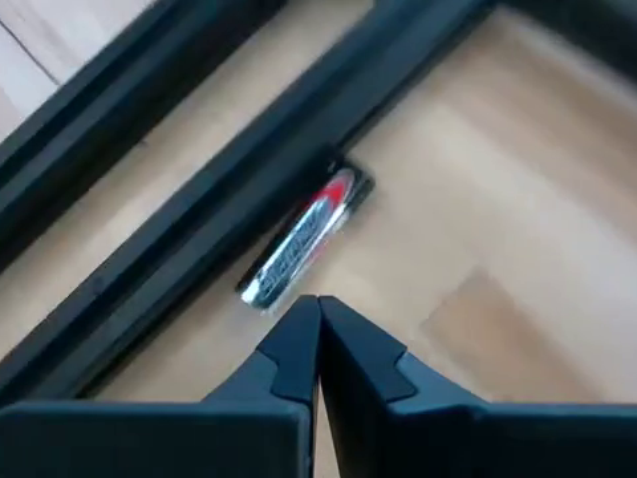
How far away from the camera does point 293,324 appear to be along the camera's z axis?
0.283 ft

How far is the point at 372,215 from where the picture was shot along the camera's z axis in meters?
0.132

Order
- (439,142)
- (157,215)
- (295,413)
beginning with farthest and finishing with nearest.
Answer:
(439,142)
(157,215)
(295,413)

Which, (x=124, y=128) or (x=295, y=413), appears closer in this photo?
(x=295, y=413)

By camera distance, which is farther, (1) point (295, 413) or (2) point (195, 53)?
(2) point (195, 53)

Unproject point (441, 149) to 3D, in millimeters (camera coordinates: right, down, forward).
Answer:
(37, -27, 135)

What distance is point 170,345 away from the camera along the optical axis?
126mm

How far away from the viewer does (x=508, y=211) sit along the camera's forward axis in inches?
5.11

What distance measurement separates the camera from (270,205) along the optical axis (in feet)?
0.392

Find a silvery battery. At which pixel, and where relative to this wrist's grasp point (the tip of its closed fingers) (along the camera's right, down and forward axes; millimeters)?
(305, 242), offset (-5, -19, 11)

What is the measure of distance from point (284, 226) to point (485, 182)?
6.1 centimetres

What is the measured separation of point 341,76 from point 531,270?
0.251ft

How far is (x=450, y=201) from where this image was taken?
0.132 m

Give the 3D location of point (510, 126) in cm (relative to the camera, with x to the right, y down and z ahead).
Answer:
(5.8, -3.4, 13.5)

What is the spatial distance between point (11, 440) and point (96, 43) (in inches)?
5.99

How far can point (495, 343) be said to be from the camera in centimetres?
12.2

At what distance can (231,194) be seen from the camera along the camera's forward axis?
11.9 centimetres

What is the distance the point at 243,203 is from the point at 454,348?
7.0cm

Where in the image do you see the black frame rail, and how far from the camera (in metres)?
[162,214], 0.115 metres
